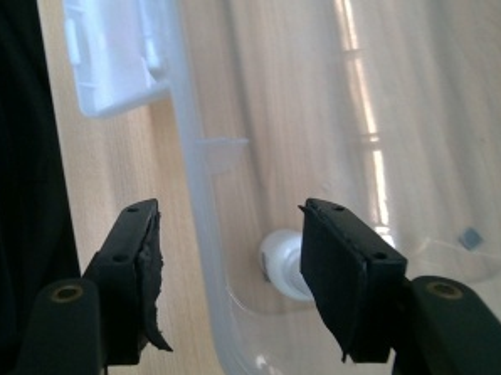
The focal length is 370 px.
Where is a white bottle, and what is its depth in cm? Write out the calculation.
Location: (283, 266)
Edges: (278, 231), (289, 296)
Size in pixels = √((289 - 278)² + (296 - 231)²) = 66 px
Actual size ≈ 3.8 cm
Depth = focal length × actual size / size in pixels = 370 × 3.8 / 66 = 21.3 cm
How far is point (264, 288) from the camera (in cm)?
22.2
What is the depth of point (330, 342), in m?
0.221
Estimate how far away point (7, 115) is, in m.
0.258
